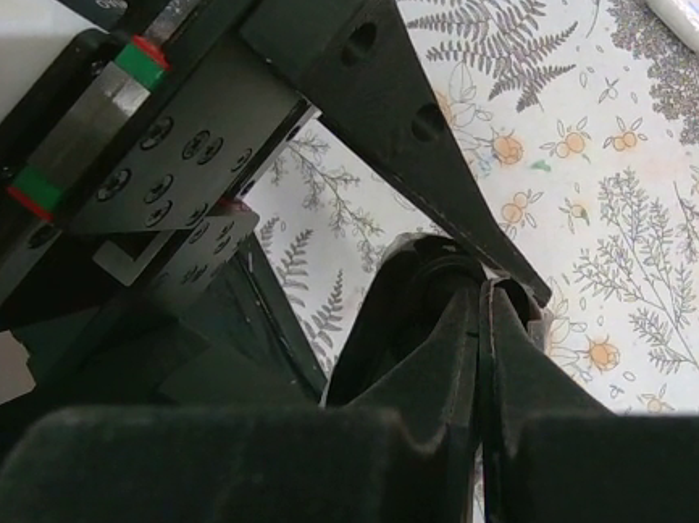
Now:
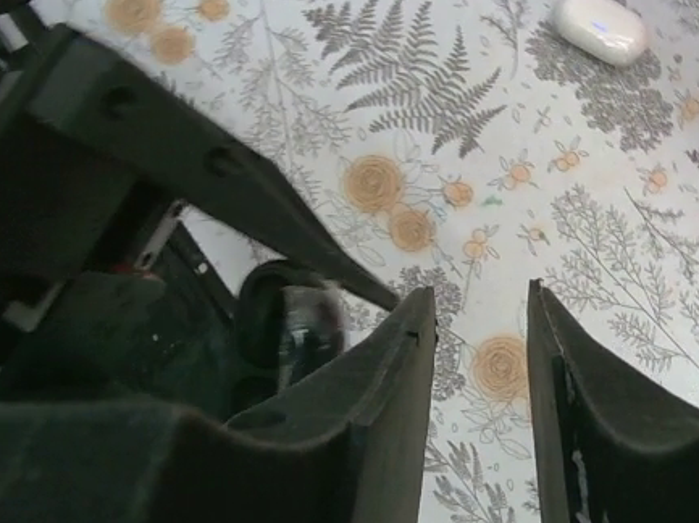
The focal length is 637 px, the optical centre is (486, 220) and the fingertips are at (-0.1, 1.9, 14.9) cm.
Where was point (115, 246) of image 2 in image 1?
[237, 184]
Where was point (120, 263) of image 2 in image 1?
[231, 201]
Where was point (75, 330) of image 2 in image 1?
[171, 279]
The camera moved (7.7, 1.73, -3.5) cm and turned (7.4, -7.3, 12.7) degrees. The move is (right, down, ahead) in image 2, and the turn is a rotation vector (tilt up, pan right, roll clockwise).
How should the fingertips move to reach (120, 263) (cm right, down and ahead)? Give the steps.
In image 1: (231, 201)
Lens distortion: small
Without the rotation = (231, 201) rotated by (-7.4, 7.3, -12.7) degrees = (329, 328)
Parallax in x = 329 - 120 = 209 px
Pixels from centre = 329 - 486 = -157 px
Depth = (focal length × move right - pixels from centre × move ahead) / parallax = (637 × 7.7 - (-157) × (-3.5)) / 209 = (4904.9 - 549.5) / 209 = 4355.4 / 209 = 20.8 cm
Right of the camera = (x - centre x) × depth / focal length = (120 - 486) × 20.8 / 637 = -12.0 cm
Down from the camera = (y - centre y) × depth / focal length = (263 - 220) × 20.8 / 637 = 1.4 cm
Offset = (right, down, depth) - fingertips = (-12.0, 1.4, 20.8) - (-0.1, 1.9, 14.9) = (-11.9, -0.5, 5.9) cm
Is that point where the fingertips would close? no
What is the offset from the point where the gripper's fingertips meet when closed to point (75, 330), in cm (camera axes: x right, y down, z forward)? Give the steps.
In image 1: (171, 279)
Lens distortion: small
Without the rotation = (171, 279) rotated by (-7.4, 7.3, -12.7) degrees = (288, 416)
Parallax in x = 288 - 75 = 213 px
Pixels from centre = 288 - 486 = -198 px
Depth = (focal length × move right - pixels from centre × move ahead) / parallax = (637 × 7.7 - (-198) × (-3.5)) / 213 = (4904.9 - 693) / 213 = 4211.9 / 213 = 19.8 cm
Right of the camera ≈ -13.0 cm
Down from the camera ≈ 3.5 cm
Offset = (right, down, depth) - fingertips = (-13.0, 3.5, 19.8) - (-0.1, 1.9, 14.9) = (-12.9, 1.6, 4.9) cm
Is that point where the fingertips would close? no
